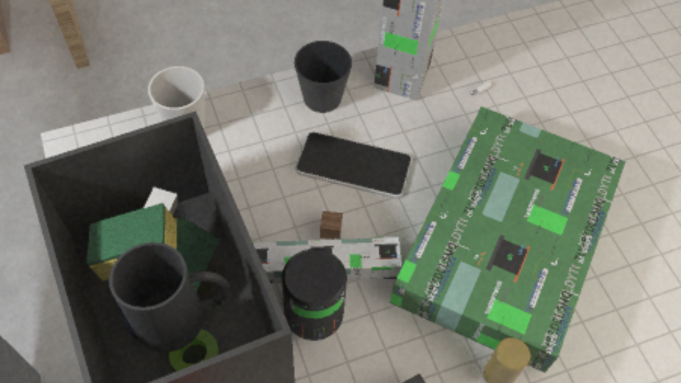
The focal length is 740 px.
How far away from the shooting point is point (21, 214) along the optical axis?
194.9 centimetres

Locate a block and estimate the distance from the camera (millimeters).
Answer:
(331, 225), 959 millimeters

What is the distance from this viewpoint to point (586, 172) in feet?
3.21

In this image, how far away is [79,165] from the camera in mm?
852

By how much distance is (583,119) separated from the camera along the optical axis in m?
1.10

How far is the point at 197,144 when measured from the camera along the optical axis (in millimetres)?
911

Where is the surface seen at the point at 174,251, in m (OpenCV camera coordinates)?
(-0.171, 0.061, 0.758)

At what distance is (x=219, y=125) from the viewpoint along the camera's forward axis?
1.07 meters

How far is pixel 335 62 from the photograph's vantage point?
1.08 metres

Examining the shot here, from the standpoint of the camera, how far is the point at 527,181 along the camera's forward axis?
3.179ft

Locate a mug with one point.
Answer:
[153, 285]

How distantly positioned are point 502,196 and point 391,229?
0.15 metres

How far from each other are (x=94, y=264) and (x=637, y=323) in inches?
26.11

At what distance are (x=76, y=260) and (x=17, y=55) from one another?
155.1 centimetres

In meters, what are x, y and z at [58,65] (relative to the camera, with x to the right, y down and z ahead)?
(-0.844, -0.376, 2.223)

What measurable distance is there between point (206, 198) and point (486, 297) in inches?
15.57
